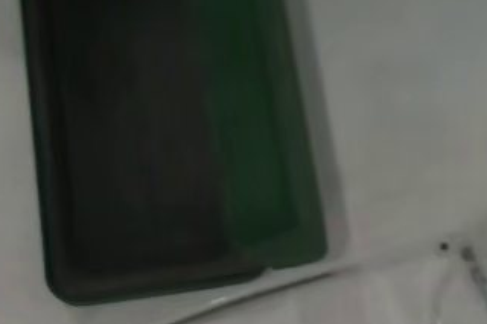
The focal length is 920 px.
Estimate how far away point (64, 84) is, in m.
0.295
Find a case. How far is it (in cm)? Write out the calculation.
Position in the image: (124, 64)
Edge pixels: (25, 55), (308, 14)
Apparent span = sqrt((308 - 25)**2 + (55 - 14)**2) = 286 px
Actual span ~ 9.5 cm
Distance = focal length * actual span / apparent span = 920 * 9.5 / 286 = 30.6 cm
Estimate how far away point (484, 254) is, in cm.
30.8
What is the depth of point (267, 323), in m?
0.291
